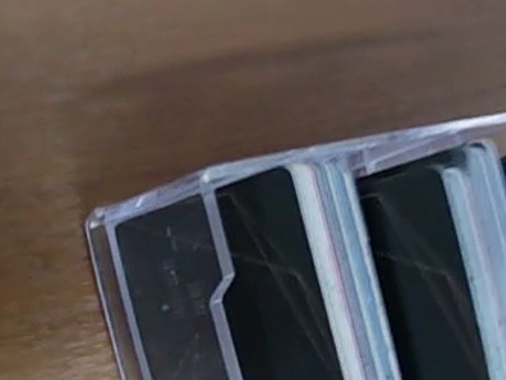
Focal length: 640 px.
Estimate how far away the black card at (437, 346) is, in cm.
15.1
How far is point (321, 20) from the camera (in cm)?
21.6
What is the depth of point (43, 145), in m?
0.161
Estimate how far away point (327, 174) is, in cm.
14.1
